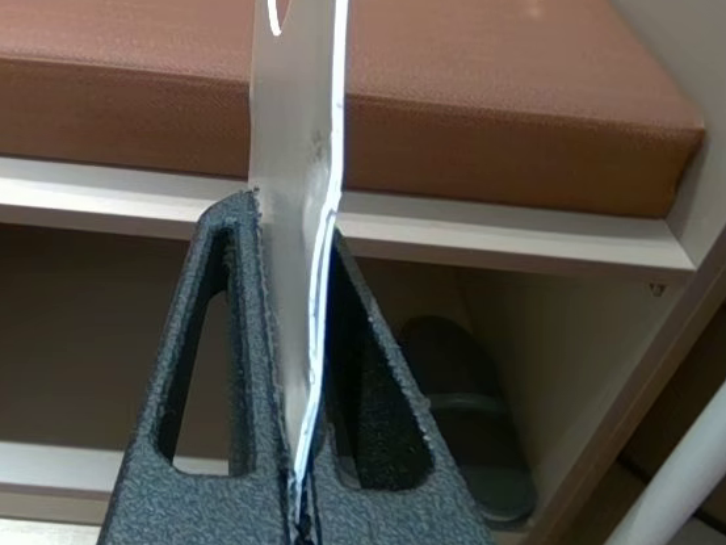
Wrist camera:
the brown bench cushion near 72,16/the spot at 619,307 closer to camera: the brown bench cushion near 72,16
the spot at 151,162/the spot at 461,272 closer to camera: the spot at 151,162
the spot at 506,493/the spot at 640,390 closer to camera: the spot at 640,390
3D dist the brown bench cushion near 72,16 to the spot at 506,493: 24 inches
